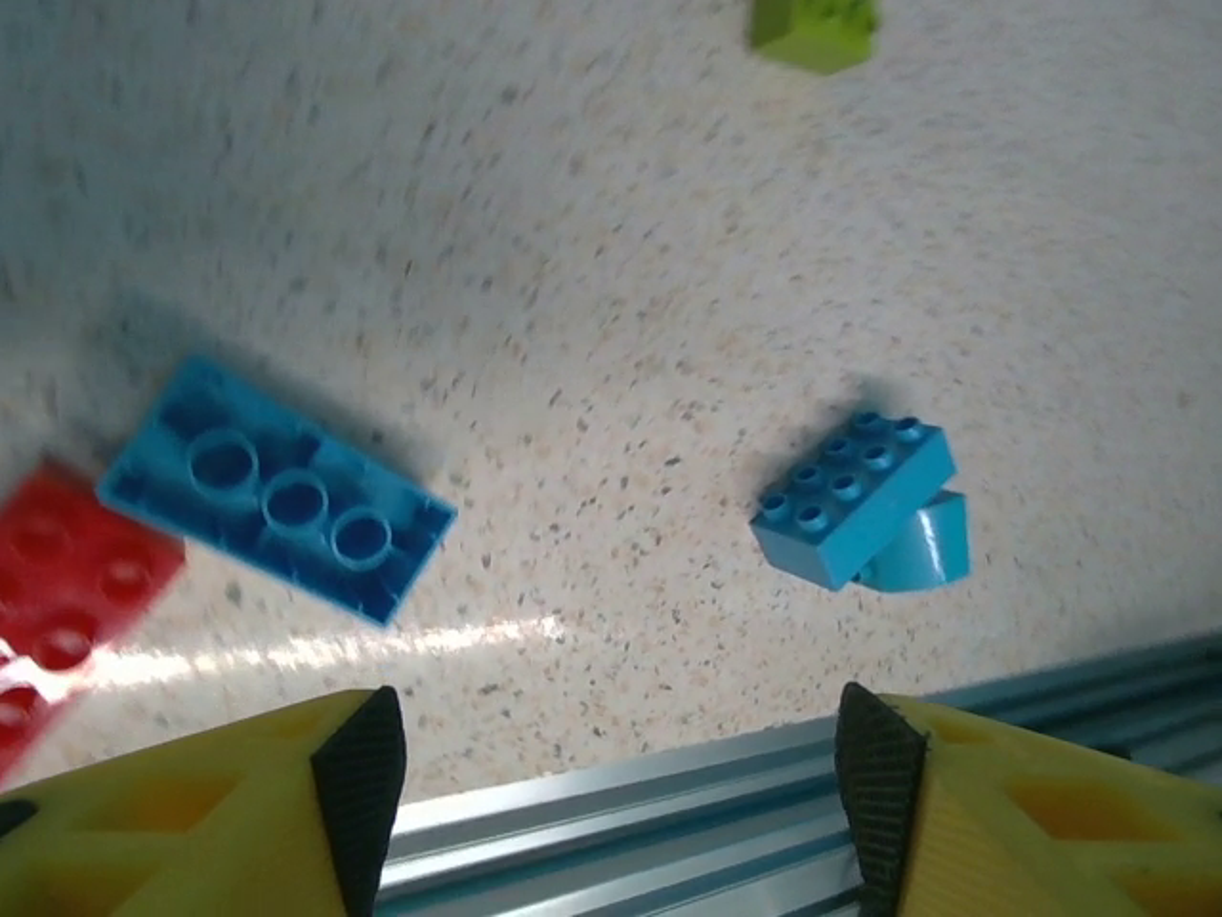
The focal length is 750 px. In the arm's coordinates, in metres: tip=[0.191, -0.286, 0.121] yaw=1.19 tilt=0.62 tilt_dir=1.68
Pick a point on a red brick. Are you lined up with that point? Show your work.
Red brick: at (60, 595)
Where the gripper would land if lowered vertically: (407, 540)
Offset right in the picture ≈ -0.066 m
Offset up in the picture ≈ 0.001 m
Picture right, in the arm's axes = (cos(yaw), sin(yaw)) = (cos(1.19), sin(1.19)) = (0.372, 0.928)
Picture up, in the arm's axes = (-sin(yaw), cos(yaw)) = (-0.928, 0.372)
Move = offset right × picture right + offset up × picture up = -0.066 × (0.372, 0.928) + 0.001 × (-0.928, 0.372) = (-0.025, -0.061) m
Goal = tip + move = (0.191, -0.286) + (-0.025, -0.061) = (0.166, -0.347) m
Distance to move = √((-0.025)² + (-0.061)²) = 0.066 m
Lined up (within 0.02 m)? 0.066 ≥ 0.02, so no
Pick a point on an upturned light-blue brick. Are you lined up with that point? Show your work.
Upturned light-blue brick: at (277, 491)
Where the gripper would land if lowered vertically: (407, 540)
Offset right in the picture ≈ -0.027 m
Offset up in the picture ≈ 0.015 m
Picture right, in the arm's axes = (cos(yaw), sin(yaw)) = (cos(1.19), sin(1.19)) = (0.372, 0.928)
Picture up, in the arm's axes = (-sin(yaw), cos(yaw)) = (-0.928, 0.372)
Move = offset right × picture right + offset up × picture up = -0.027 × (0.372, 0.928) + 0.015 × (-0.928, 0.372) = (-0.024, -0.019) m
Goal = tip + move = (0.191, -0.286) + (-0.024, -0.019) = (0.167, -0.305) m
Distance to move = √((-0.024)² + (-0.019)²) = 0.031 m
Lined up (within 0.02 m)? 0.031 ≥ 0.02, so no
